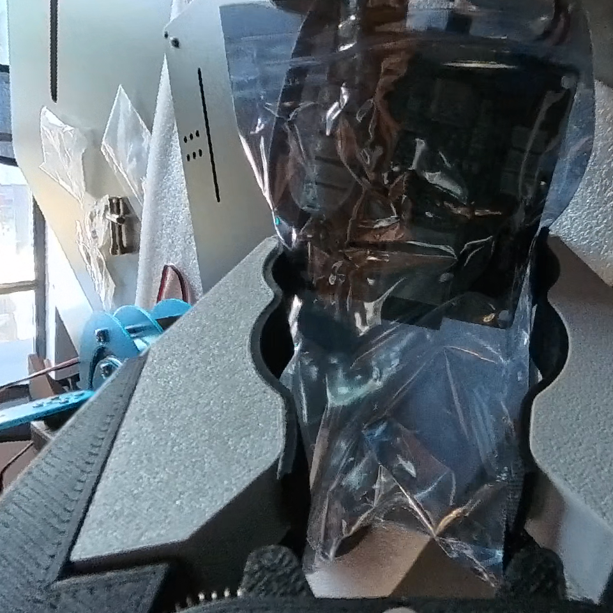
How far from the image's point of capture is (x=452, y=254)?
111mm

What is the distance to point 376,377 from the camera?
12.2 centimetres

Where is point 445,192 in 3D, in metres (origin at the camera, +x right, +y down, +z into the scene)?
(0.031, -0.025, 0.108)

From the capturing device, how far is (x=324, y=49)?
0.374ft

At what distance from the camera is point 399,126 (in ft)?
0.355

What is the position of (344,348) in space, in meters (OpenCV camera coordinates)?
(0.010, 0.010, 0.123)

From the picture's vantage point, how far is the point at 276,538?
78mm

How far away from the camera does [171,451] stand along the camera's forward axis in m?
0.081

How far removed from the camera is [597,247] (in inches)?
4.96

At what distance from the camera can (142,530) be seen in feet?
0.234

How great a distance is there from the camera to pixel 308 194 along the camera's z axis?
11.8cm
